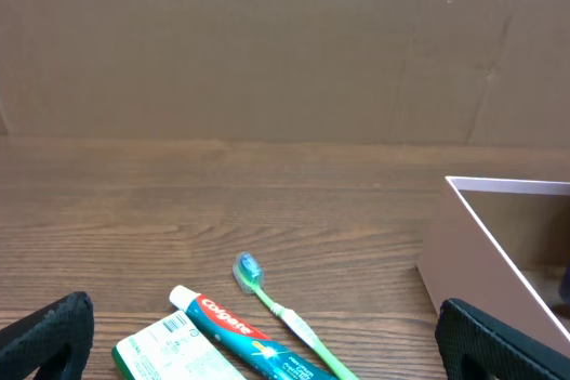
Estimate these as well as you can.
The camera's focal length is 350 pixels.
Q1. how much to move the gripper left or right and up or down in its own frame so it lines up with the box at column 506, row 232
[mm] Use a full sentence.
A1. The alignment correction needed for the box at column 506, row 232 in the end effector's frame is 226 mm right and 111 mm down.

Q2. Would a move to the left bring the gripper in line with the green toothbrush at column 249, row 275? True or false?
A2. True.

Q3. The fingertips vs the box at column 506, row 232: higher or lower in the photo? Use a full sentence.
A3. In the photo, the fingertips appear lower than the box at column 506, row 232.

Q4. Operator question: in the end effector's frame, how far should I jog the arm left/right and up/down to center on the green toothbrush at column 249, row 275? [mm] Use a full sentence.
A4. The sideways and vertical offset from the gripper's axis to the green toothbrush at column 249, row 275 is 16 mm left and 140 mm down.

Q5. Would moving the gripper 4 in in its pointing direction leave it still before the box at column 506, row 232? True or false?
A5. True.

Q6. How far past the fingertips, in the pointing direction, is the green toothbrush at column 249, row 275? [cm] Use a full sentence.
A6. The green toothbrush at column 249, row 275 lies ahead of the gripper tips, along the gripper axis, by 18.0 cm.

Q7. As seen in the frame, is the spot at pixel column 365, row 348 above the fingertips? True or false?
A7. False.

